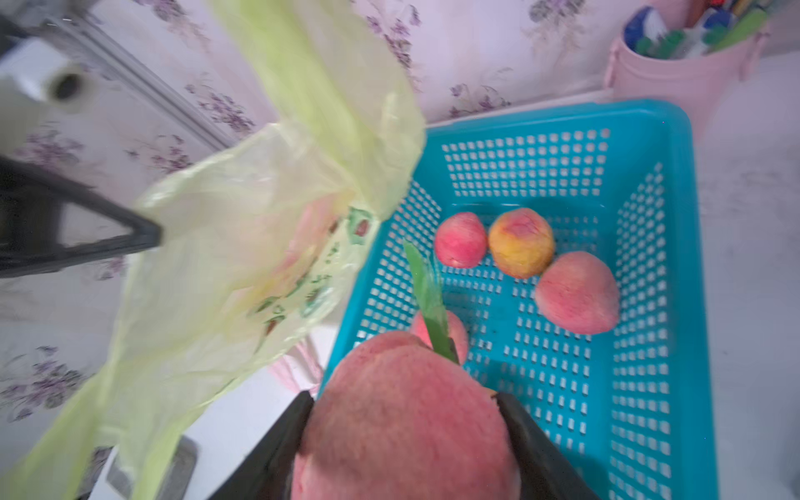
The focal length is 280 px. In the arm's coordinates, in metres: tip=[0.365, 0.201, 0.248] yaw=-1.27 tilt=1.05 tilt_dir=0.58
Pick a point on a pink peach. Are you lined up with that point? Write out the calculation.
Pink peach: at (576, 294)
Spot straight below the gripper: (404, 408)
Offset right in the image ≈ 0.081 m
Offset up in the image ≈ 0.086 m
Image right, in the arm's axes = (cos(yaw), sin(yaw)) = (cos(-1.27), sin(-1.27)) = (0.296, -0.955)
Image up, in the arm's axes = (-sin(yaw), cos(yaw)) = (0.955, 0.296)
Move = offset right × image right + offset up × image up = 0.081 × (0.296, -0.955) + 0.086 × (0.955, 0.296) = (0.106, -0.052) m
New position = tip + move = (0.365, 0.201) + (0.106, -0.052) = (0.471, 0.149) m
Length of the move = √(0.106² + (-0.052)²) = 0.118 m
Lined up (within 0.02 m)? 0.118 ≥ 0.02, so no
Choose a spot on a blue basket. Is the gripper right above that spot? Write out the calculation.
Blue basket: at (596, 163)
Spot straight below the gripper: (404, 408)
Offset right in the image ≈ 0.132 m
Offset up in the image ≈ 0.212 m
Image right, in the arm's axes = (cos(yaw), sin(yaw)) = (cos(-1.27), sin(-1.27)) = (0.296, -0.955)
Image up, in the arm's axes = (-sin(yaw), cos(yaw)) = (0.955, 0.296)
Move = offset right × image right + offset up × image up = 0.132 × (0.296, -0.955) + 0.212 × (0.955, 0.296) = (0.242, -0.063) m
New position = tip + move = (0.365, 0.201) + (0.242, -0.063) = (0.607, 0.138) m
Length of the move = √(0.242² + (-0.063)²) = 0.250 m
Lined up (within 0.02 m)? 0.250 ≥ 0.02, so no
